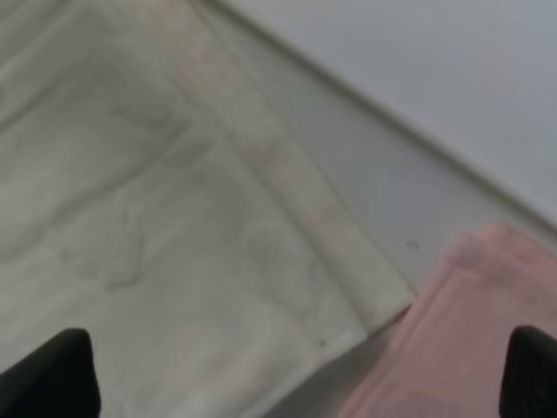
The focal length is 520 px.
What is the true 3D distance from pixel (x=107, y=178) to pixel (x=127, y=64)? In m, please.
Measured point to point, pixel (x=107, y=178) and pixel (x=127, y=64) are 0.046 metres apart.
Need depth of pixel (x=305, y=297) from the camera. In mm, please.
Measured from the camera, pixel (x=305, y=297) is 198 millimetres away.
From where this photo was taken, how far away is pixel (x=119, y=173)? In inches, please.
Seen from the camera, pixel (x=119, y=173) lies at a depth of 8.0 inches.
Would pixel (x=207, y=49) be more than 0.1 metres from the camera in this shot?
yes
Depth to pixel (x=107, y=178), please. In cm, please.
The depth of pixel (x=107, y=178) is 20.2 centimetres.
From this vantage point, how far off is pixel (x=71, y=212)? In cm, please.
In camera coordinates, pixel (x=71, y=212) has a depth of 20.2 centimetres.
